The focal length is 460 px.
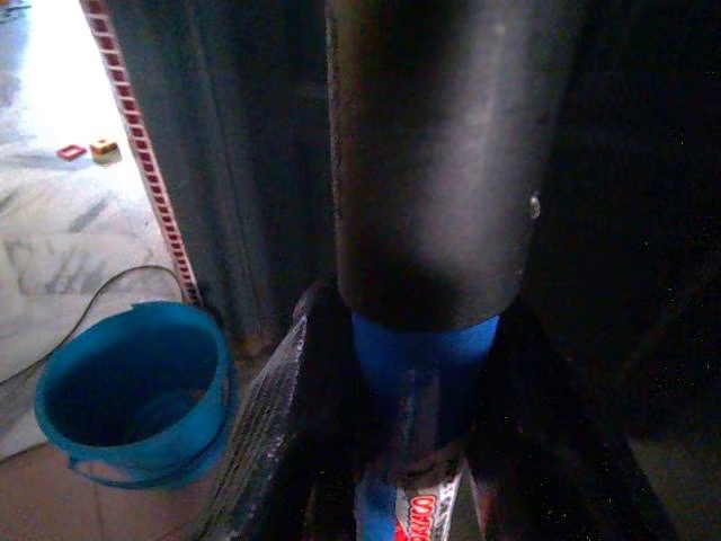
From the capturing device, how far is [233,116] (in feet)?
2.027

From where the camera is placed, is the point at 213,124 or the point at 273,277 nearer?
the point at 213,124

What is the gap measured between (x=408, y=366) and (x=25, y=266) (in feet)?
4.500

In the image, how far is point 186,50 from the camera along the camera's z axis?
0.561 meters

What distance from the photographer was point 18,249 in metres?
1.182

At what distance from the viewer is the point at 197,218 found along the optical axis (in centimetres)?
73.3

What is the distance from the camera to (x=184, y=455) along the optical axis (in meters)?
0.702

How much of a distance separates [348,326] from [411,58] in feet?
0.126

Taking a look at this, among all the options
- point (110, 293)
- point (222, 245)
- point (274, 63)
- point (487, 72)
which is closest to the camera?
point (487, 72)

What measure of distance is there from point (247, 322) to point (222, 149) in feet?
1.301

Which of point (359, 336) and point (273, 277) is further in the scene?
point (273, 277)

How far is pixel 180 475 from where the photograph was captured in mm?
752

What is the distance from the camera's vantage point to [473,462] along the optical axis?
3.22 inches

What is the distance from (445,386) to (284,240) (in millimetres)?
704

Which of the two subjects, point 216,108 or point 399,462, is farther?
point 216,108

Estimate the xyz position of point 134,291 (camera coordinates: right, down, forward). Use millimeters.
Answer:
(-543, 58, 1097)

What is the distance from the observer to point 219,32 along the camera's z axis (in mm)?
543

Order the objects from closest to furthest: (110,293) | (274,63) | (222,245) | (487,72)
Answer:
1. (487,72)
2. (274,63)
3. (222,245)
4. (110,293)

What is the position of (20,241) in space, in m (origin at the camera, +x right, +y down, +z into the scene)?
(-0.894, -0.067, 1.201)

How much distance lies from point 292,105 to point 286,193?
0.142m

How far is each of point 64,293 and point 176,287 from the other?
10.19 inches

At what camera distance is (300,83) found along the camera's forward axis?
0.560 metres

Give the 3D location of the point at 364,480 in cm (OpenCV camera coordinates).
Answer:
(0.1, 3.7, 8.1)
